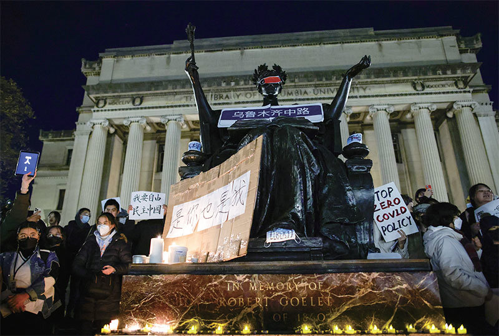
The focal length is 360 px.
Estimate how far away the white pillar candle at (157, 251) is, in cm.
343.8
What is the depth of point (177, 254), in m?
3.303
